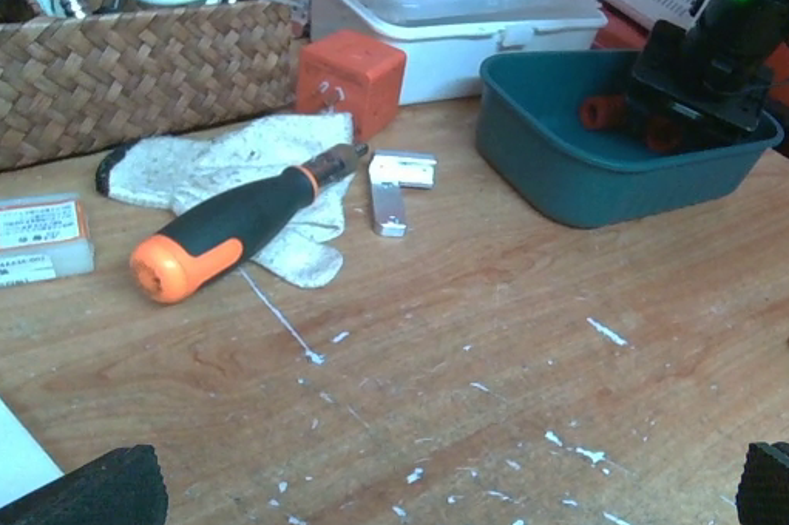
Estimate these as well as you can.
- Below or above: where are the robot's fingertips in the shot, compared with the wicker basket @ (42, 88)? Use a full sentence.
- The robot's fingertips appear below the wicker basket @ (42, 88) in the shot.
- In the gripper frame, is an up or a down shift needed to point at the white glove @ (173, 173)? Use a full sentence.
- In the end effector's frame, pointing straight at the white glove @ (173, 173) requires the gripper to move down.
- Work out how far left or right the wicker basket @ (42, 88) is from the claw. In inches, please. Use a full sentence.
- The lateral shift required before the jaws line up with the wicker basket @ (42, 88) is 9.0 in left.
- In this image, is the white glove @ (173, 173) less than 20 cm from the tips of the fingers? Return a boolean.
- False
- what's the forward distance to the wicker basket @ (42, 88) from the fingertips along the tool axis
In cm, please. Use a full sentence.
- Along where the gripper points, the separation between its tips and the wicker basket @ (42, 88) is 26.5 cm.
